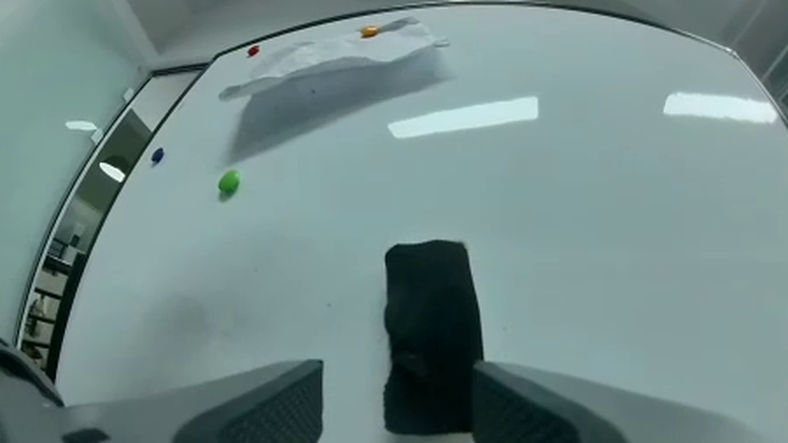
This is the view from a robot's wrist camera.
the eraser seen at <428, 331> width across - 2 inches.
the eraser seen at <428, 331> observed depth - 5 inches.
